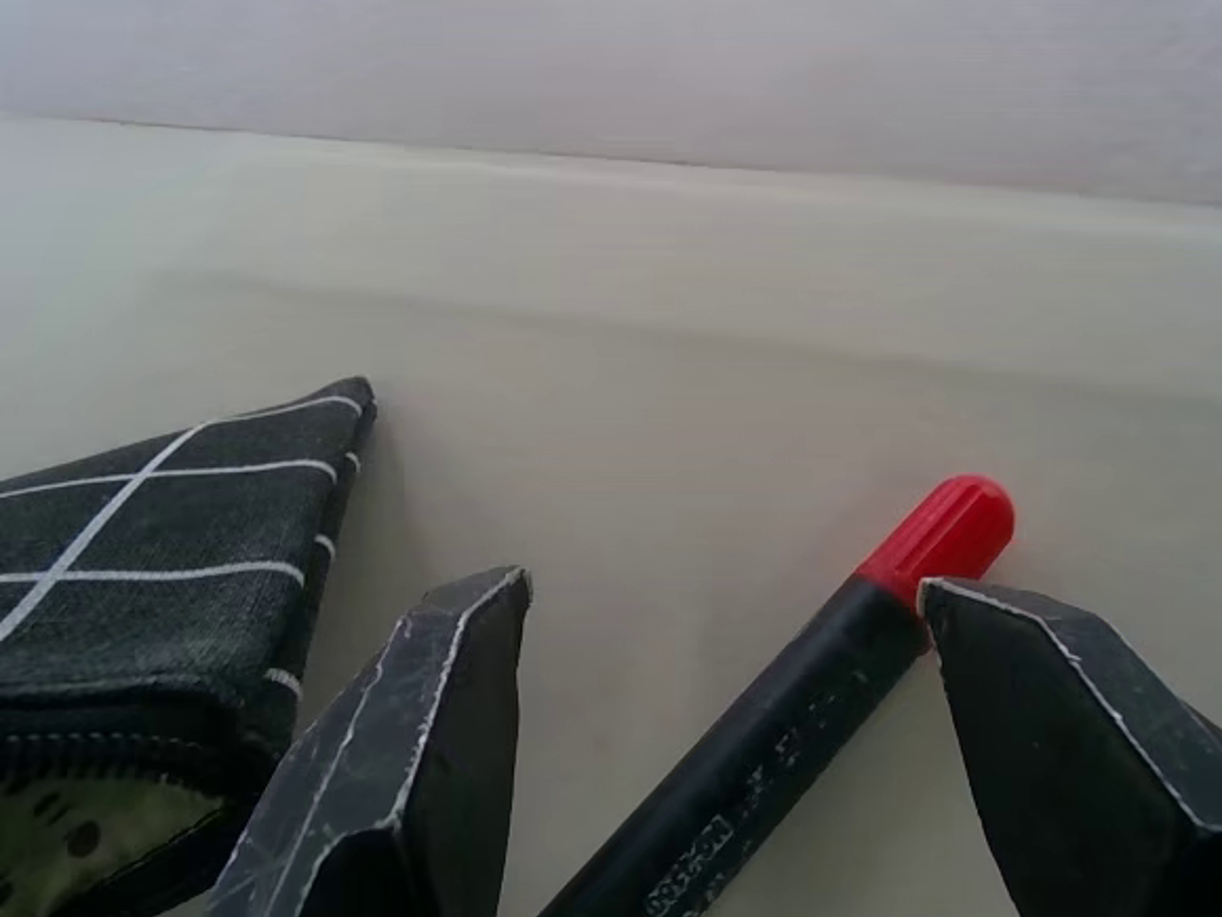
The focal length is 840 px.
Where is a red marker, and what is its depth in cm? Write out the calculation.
Location: (843, 654)
Edge pixels: (744, 692), (825, 766)
Size in the image = sqrt((825 - 744)^2 + (766 - 692)^2) = 110 px
True size ≈ 1.6 cm
Depth = focal length * true size / size in the image = 840 * 1.6 / 110 = 12.2 cm
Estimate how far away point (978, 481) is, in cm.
13.9
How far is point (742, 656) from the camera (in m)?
0.14
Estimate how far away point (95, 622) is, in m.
0.12
